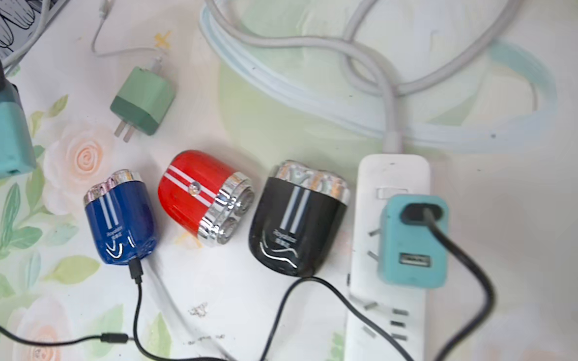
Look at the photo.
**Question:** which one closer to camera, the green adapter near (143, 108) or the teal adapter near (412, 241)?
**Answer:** the teal adapter

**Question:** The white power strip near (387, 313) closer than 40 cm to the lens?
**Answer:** yes

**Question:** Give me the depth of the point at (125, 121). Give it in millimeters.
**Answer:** ~287 mm

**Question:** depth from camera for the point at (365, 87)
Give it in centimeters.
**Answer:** ~26.9 cm

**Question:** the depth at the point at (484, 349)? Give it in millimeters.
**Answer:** ~216 mm

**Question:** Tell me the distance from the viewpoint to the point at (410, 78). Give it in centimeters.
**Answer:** ~26.8 cm

